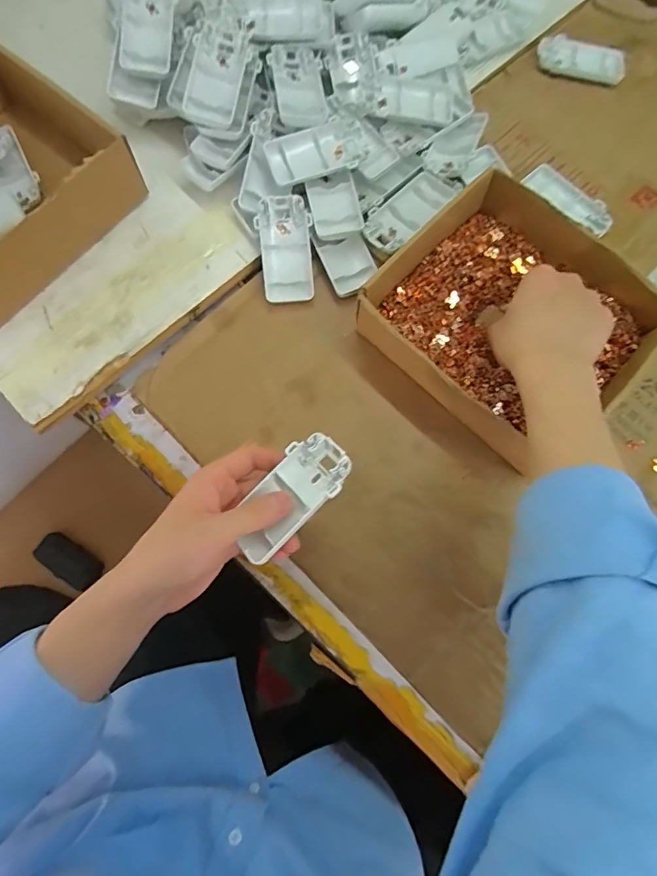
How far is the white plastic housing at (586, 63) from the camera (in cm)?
56.5
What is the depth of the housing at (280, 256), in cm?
47.4
